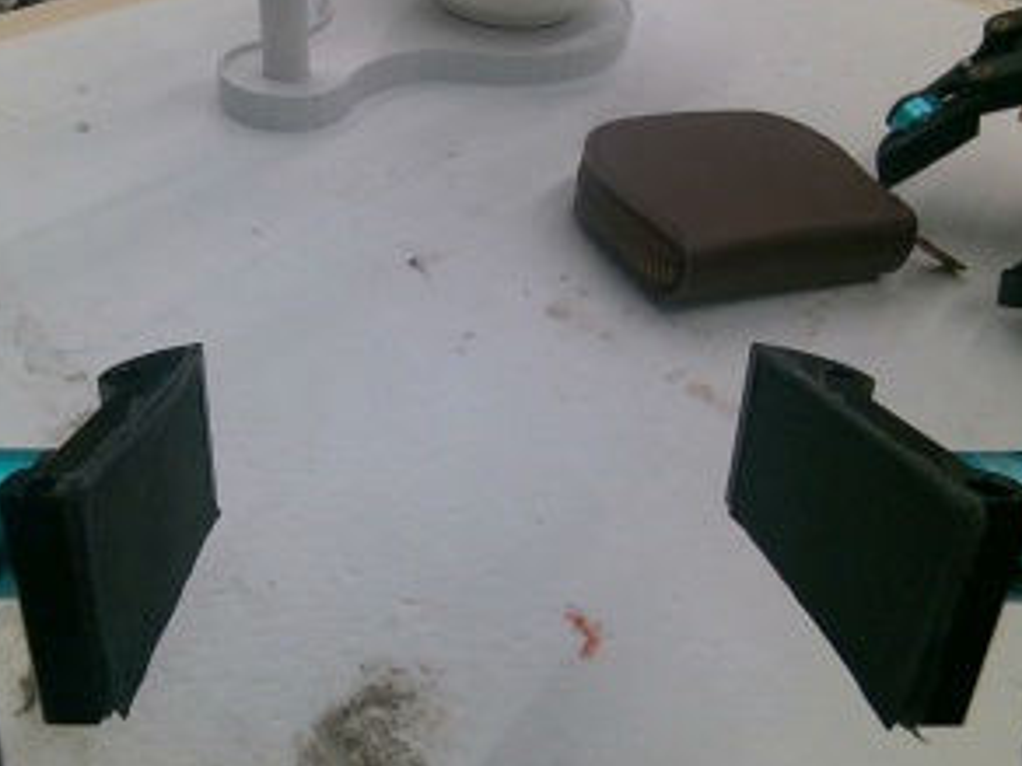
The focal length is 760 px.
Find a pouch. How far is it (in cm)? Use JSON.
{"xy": [733, 208], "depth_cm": 25.3}
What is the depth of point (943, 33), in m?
0.473
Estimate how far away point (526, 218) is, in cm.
28.8
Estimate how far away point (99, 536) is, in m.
0.072
